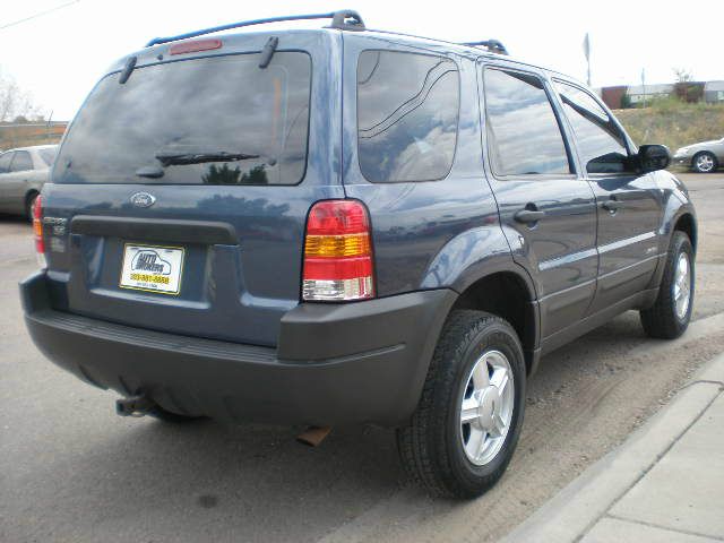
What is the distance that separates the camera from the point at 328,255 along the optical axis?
2.59 m

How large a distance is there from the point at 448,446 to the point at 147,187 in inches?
61.0

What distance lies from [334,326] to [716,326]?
417cm

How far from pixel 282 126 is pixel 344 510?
1588 mm

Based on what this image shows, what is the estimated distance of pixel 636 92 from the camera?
53.9 meters

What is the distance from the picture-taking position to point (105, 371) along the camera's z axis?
305 centimetres

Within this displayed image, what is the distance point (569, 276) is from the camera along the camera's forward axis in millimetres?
3840

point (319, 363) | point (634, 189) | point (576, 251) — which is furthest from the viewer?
point (634, 189)

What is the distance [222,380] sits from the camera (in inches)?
106

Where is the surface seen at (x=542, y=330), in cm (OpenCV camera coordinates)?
(87, 29, 364)

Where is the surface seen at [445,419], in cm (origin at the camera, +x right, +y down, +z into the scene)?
(32, 57, 292)

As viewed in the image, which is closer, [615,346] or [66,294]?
[66,294]

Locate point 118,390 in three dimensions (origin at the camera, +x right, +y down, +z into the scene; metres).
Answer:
(-1.02, 0.50, 3.15)

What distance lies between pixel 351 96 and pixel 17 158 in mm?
13201

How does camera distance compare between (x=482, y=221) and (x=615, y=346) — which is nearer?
(x=482, y=221)

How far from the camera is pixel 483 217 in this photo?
3.15m

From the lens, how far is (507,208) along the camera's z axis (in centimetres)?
332

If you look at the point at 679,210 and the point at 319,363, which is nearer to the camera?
the point at 319,363

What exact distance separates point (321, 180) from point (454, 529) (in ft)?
4.74

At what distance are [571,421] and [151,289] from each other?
2314 mm

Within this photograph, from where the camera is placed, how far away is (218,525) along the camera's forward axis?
304 cm

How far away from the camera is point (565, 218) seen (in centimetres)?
379

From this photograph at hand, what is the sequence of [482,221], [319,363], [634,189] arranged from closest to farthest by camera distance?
[319,363] → [482,221] → [634,189]
